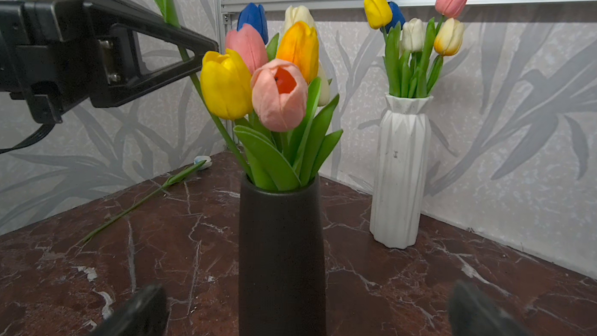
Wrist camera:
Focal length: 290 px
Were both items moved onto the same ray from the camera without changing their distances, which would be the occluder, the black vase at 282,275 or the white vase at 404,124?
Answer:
the black vase
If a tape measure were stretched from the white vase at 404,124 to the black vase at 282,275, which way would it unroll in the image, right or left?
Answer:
left
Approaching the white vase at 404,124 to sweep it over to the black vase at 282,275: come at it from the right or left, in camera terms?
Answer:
right
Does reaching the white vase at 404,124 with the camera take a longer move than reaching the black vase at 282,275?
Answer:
yes
